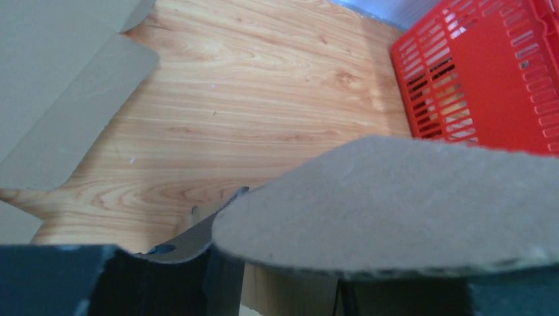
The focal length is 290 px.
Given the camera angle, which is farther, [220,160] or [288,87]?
[288,87]

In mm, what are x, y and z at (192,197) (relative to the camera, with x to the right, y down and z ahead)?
(-94, 38, 290)

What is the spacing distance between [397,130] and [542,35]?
22.4 cm

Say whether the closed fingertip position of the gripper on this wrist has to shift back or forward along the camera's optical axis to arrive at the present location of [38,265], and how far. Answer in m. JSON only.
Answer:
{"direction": "back", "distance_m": 0.118}

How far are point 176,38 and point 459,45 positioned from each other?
0.413 m

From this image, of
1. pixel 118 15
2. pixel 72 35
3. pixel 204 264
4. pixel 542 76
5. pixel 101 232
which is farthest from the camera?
pixel 542 76

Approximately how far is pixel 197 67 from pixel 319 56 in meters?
0.204

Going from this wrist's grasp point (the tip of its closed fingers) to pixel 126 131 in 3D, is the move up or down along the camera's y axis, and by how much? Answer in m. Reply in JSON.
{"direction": "up", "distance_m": 0.045}

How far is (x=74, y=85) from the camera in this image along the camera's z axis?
0.833ft

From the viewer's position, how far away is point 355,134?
0.450 m

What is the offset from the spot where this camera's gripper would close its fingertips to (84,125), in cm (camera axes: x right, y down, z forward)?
(-16.1, -4.6, 8.0)

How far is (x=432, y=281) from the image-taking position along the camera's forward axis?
0.038 meters

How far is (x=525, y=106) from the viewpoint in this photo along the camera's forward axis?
1.213ft

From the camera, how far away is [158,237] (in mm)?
264

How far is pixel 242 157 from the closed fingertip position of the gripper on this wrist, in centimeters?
19.0

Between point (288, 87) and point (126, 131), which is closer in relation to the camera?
point (126, 131)

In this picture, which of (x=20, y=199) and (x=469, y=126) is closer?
(x=20, y=199)

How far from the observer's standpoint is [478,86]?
41.8cm

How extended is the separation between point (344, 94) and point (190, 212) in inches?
11.97

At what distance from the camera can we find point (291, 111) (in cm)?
39.0

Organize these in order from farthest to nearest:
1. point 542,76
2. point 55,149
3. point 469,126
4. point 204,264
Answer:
point 469,126 > point 542,76 > point 55,149 > point 204,264

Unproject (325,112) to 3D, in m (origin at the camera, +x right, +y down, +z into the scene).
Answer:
(0.061, -0.072, 0.425)

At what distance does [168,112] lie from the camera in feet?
0.983

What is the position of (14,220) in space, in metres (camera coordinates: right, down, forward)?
(-0.183, 0.041, 0.191)

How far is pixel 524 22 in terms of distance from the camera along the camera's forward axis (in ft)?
1.193

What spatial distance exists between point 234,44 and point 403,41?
0.337m

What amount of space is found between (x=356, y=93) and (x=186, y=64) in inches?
10.95
